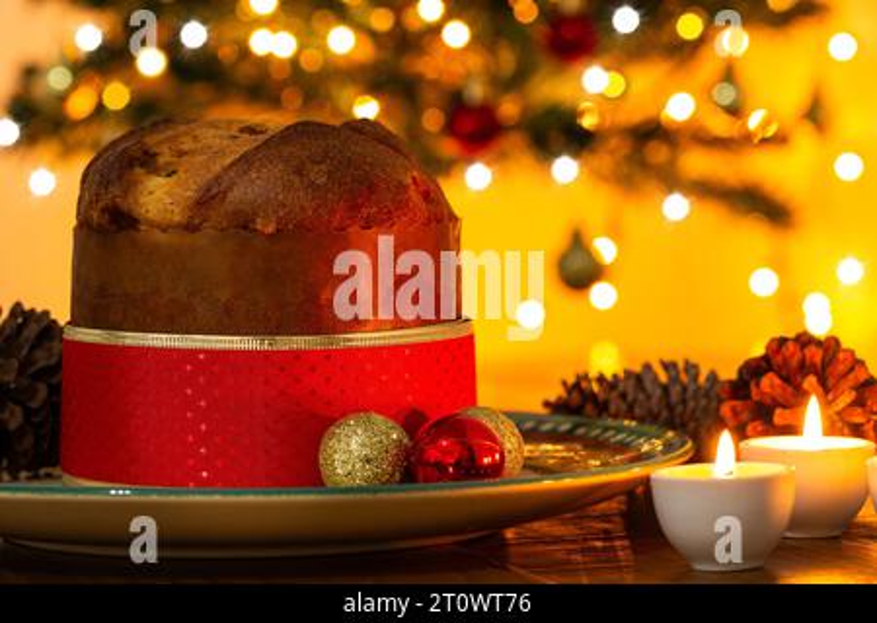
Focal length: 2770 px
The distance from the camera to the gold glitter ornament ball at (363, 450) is 1.14 m.
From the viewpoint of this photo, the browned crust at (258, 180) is 1.16 m away.
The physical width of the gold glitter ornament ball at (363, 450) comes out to 0.04 m.
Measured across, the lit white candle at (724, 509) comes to 0.05 m.
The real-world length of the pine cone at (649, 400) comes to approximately 0.10 m.
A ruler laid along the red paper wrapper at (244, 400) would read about 0.17 m.
